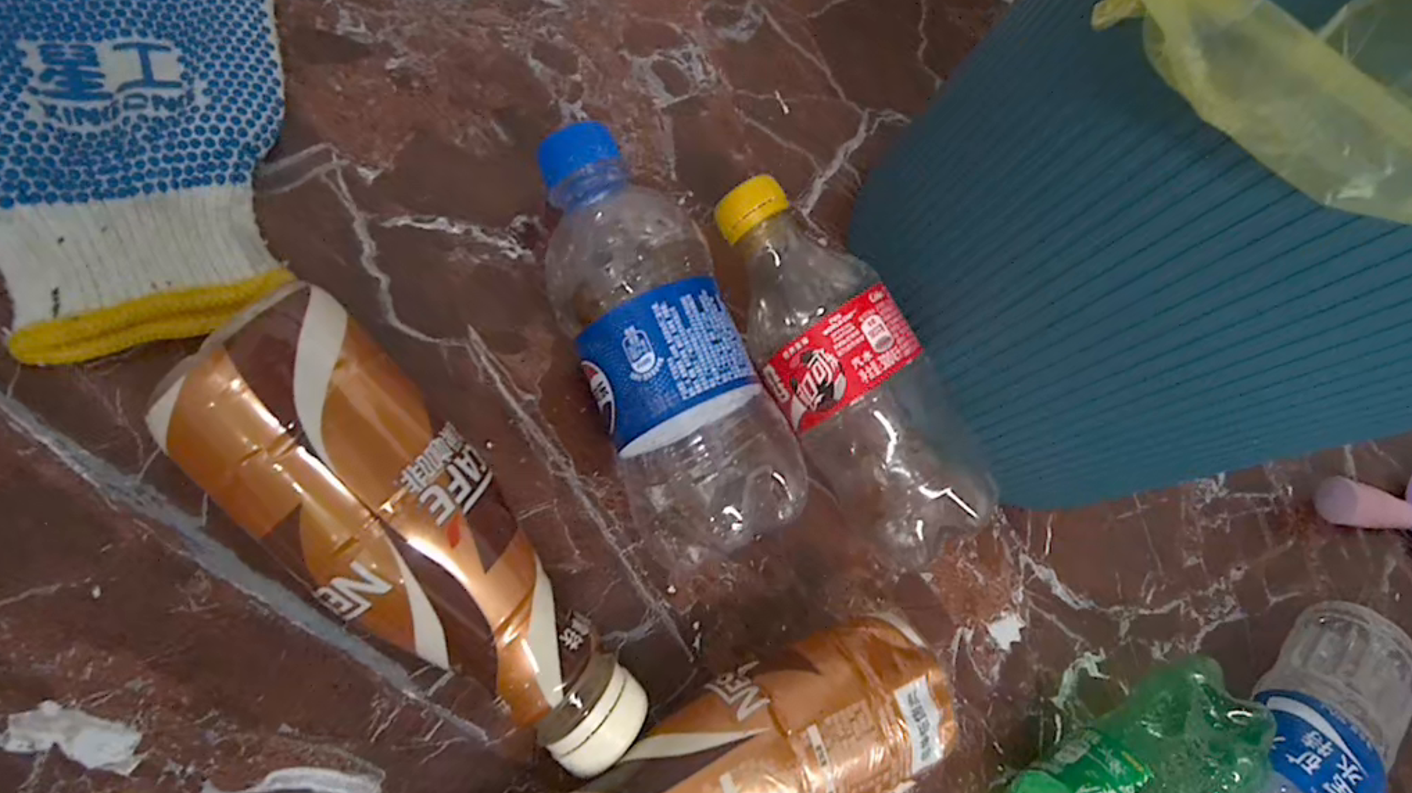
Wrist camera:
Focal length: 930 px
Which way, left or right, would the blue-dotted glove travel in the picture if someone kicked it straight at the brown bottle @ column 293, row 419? right
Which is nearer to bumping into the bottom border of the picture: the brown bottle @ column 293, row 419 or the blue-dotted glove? the brown bottle
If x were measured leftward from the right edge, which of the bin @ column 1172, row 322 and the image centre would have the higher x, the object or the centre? the centre
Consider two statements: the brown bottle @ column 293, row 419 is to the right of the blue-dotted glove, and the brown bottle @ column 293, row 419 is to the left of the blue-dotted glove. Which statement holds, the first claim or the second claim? the first claim
